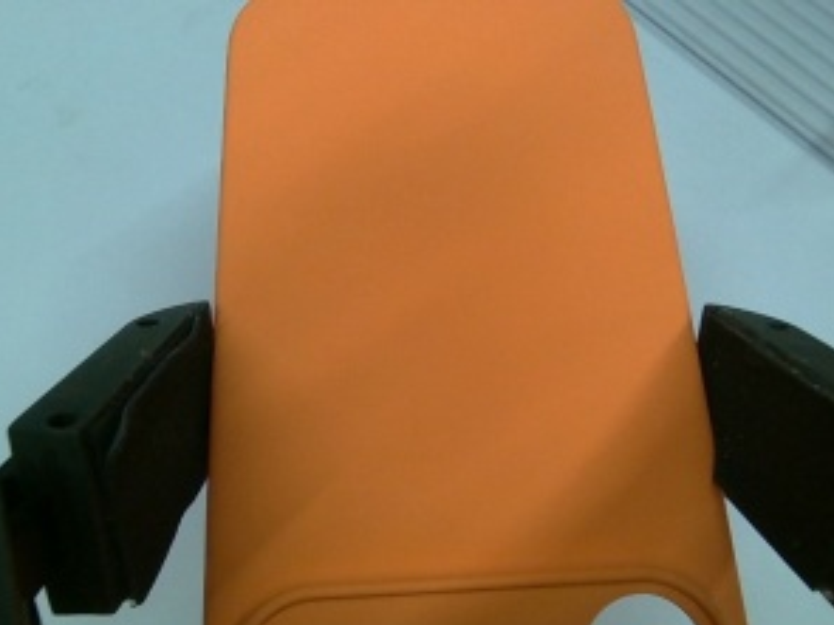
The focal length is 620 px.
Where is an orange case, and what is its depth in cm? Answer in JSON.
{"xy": [462, 487], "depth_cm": 8.6}
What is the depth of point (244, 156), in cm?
9.9
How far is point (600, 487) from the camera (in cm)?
8.6
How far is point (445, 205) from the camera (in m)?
0.096
